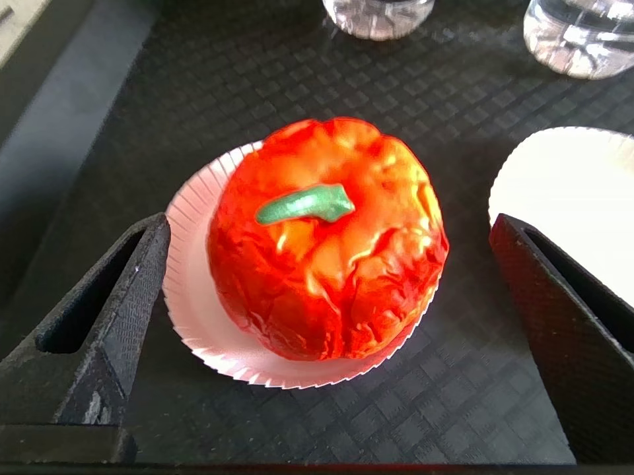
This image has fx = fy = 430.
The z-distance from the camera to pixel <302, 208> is 0.113 meters.
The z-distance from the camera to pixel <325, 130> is 0.133 meters.
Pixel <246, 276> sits 0.119 meters from the camera.
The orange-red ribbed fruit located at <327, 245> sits 0.113 meters from the camera.
